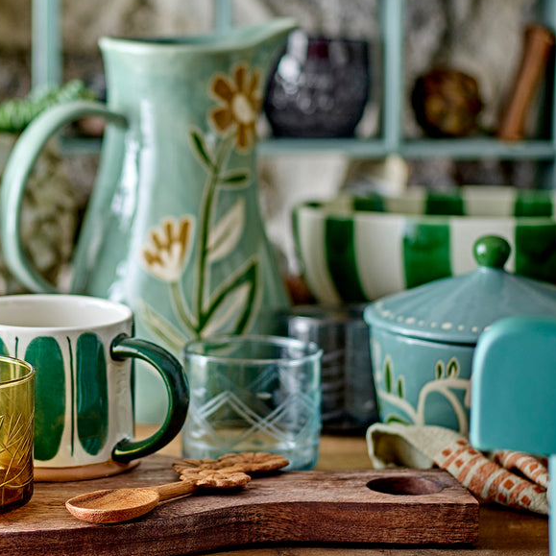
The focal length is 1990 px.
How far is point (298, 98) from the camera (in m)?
1.70
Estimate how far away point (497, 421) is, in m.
0.82
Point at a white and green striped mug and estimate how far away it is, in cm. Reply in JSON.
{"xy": [78, 379], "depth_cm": 103.5}
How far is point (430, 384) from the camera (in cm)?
108.8
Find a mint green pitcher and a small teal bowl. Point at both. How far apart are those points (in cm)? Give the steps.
Mint green pitcher: at (170, 191), depth ≈ 117.1 cm
Small teal bowl: at (451, 336), depth ≈ 107.5 cm
Gap in the image plane ≈ 16.9 cm
Depth gap = 117.1 − 107.5 = 9.6 cm
Total distance = √(gap in the image plane² + depth gap²) = √(16.9² + 9.6²) = 19.4 cm
